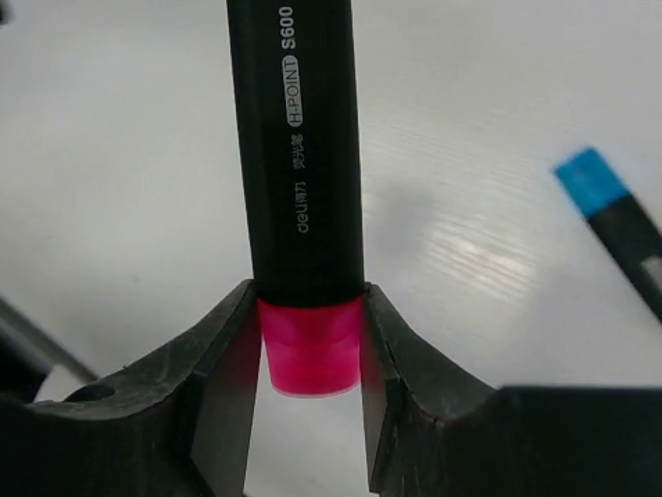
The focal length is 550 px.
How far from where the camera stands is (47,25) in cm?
55.6

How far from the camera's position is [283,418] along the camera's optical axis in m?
0.362

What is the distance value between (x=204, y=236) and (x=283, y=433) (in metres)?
0.156

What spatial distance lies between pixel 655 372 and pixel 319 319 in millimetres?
221

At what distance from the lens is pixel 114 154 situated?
477mm

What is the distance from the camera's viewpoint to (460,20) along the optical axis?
0.352m

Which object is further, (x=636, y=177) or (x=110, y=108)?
(x=110, y=108)

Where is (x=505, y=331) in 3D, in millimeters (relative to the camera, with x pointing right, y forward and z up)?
(99, 309, -46)

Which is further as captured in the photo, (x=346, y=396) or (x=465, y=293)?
(x=346, y=396)

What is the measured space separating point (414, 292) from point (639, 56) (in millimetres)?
186

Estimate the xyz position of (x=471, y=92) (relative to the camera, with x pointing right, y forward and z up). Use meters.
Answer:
(0.089, 0.341, 0.099)

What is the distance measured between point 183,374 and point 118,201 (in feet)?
1.364

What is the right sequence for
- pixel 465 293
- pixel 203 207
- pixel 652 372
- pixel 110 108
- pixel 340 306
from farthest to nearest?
pixel 110 108 → pixel 203 207 → pixel 465 293 → pixel 652 372 → pixel 340 306

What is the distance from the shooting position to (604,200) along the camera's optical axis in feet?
0.925

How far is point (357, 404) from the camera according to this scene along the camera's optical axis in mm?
341

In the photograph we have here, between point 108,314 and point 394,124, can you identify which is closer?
point 394,124

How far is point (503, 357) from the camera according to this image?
30.7cm

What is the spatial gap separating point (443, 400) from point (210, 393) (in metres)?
0.037

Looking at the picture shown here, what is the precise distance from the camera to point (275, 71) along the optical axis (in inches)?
4.16

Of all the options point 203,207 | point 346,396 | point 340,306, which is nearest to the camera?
point 340,306

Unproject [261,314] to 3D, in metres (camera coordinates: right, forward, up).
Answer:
(-0.018, 0.139, -0.017)

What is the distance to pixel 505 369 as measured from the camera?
1.002 feet

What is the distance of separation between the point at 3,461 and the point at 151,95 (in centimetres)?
47.3
